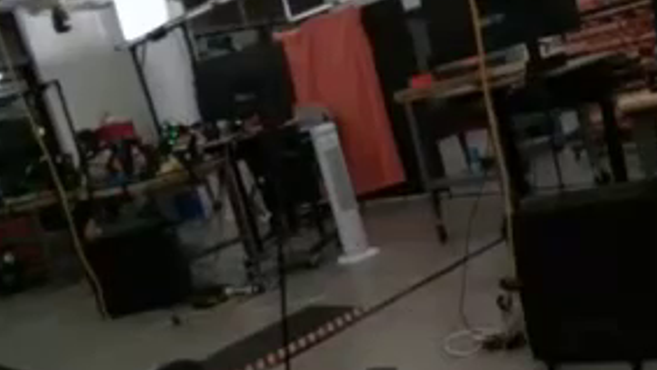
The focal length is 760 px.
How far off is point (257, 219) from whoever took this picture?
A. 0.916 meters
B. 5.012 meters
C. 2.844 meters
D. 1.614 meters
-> B
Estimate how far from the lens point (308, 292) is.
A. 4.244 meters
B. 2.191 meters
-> A
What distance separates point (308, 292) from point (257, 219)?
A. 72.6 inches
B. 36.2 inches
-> B
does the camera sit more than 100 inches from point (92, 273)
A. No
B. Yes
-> B
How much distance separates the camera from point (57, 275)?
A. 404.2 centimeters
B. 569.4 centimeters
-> B
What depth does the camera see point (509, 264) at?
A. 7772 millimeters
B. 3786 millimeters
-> B
